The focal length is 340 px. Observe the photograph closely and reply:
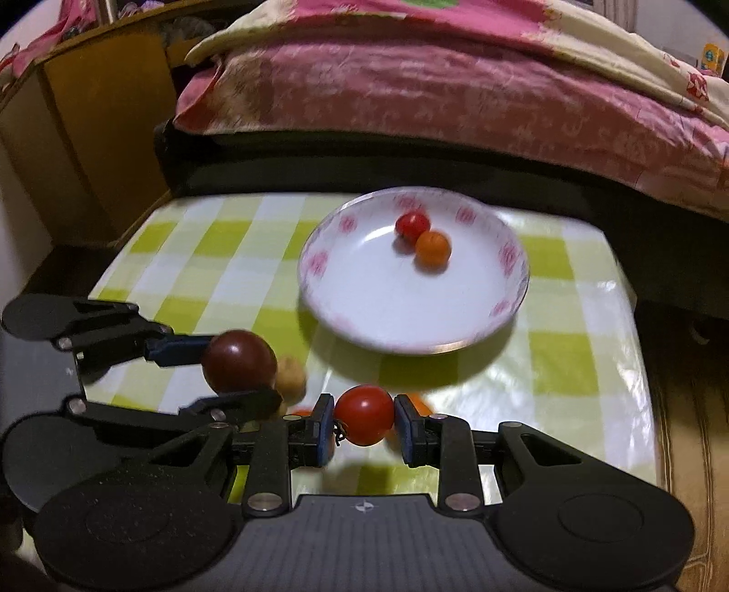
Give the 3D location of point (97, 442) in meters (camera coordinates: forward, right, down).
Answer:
(0.081, -0.092, 0.042)

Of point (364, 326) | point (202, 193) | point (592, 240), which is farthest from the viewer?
point (202, 193)

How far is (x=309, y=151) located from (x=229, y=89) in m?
0.133

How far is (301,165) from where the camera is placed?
1.146 feet

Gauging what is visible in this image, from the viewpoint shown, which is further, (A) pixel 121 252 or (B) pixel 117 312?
(A) pixel 121 252

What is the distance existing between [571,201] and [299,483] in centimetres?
36.6

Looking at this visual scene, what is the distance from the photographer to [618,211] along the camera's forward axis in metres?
0.284

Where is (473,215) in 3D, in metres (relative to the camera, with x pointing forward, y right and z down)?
(0.293, 0.098, -0.098)

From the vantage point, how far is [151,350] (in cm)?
14.8

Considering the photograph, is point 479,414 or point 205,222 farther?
point 205,222

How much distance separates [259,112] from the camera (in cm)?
32.0

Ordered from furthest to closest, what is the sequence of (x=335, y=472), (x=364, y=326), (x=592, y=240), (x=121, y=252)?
(x=121, y=252)
(x=592, y=240)
(x=364, y=326)
(x=335, y=472)

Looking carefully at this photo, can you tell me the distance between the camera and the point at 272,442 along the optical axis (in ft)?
0.273

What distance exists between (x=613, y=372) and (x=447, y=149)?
0.266m

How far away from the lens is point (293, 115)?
0.315m

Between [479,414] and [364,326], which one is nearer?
[479,414]

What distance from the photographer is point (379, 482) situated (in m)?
0.193

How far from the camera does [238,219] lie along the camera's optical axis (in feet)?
1.171

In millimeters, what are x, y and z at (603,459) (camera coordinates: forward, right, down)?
(174, 161, 95)

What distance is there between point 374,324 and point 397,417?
0.133 metres

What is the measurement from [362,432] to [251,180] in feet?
1.162

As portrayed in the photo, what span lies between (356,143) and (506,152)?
16.0 centimetres

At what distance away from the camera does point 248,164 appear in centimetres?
35.8
